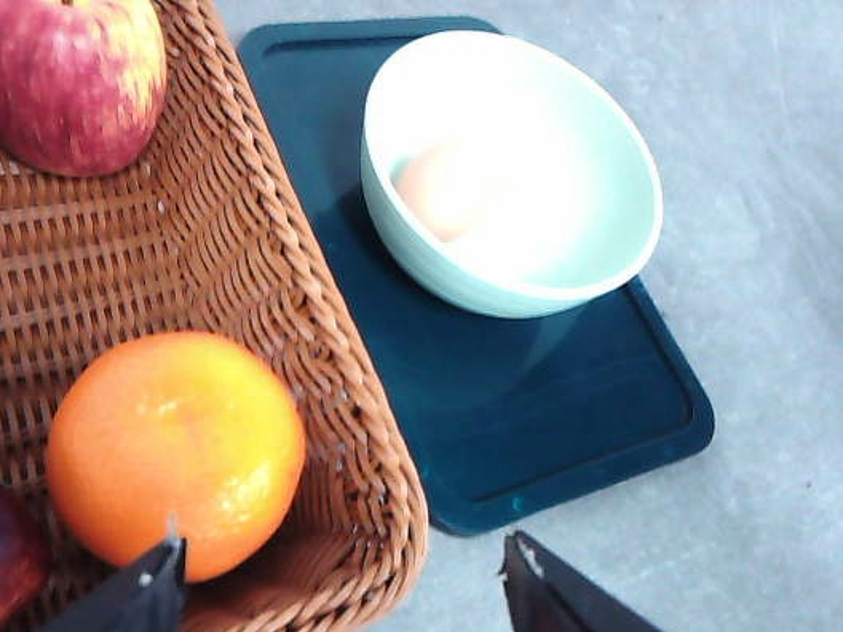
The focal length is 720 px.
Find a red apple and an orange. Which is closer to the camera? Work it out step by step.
Red apple: at (64, 72), depth ≈ 24.2 cm
Orange: at (178, 426), depth ≈ 20.6 cm
Comparison: 20.6 < 24.2
Closer to the camera: orange
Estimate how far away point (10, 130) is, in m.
0.260
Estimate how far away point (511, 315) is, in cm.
30.3
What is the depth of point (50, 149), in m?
0.263
